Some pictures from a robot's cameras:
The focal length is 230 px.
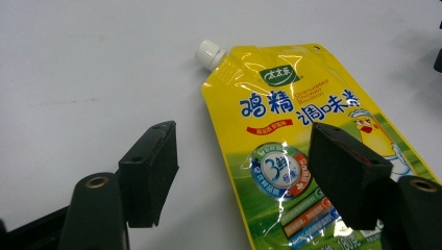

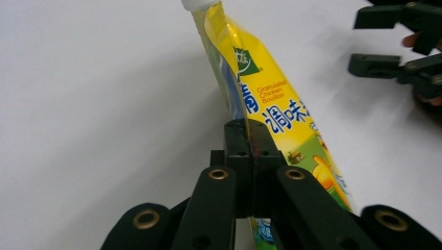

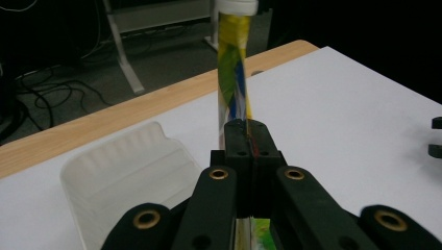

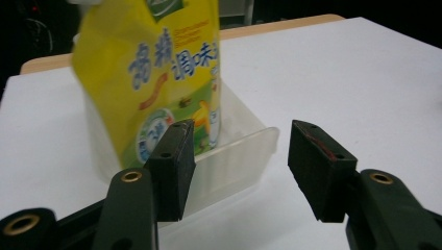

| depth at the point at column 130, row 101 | 125 millimetres |
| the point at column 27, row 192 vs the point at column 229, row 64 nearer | the point at column 27, row 192 |
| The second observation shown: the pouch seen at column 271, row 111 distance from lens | 154 millimetres |
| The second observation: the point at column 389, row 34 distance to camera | 321 millimetres |
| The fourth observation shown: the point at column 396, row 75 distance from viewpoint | 403 millimetres |
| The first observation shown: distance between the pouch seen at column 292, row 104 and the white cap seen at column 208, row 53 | 81 millimetres |
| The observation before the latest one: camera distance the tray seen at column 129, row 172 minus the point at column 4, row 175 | -49 millimetres |
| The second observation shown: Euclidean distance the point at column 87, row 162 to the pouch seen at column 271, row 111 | 132 millimetres |
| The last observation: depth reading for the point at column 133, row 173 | 71 millimetres |
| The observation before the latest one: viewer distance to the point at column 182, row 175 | 330 millimetres |
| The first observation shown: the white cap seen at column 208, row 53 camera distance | 185 millimetres |
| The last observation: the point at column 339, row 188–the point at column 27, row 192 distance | 273 millimetres |
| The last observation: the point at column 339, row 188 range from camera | 74 millimetres |
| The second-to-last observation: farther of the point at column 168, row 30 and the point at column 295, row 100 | the point at column 168, row 30 |
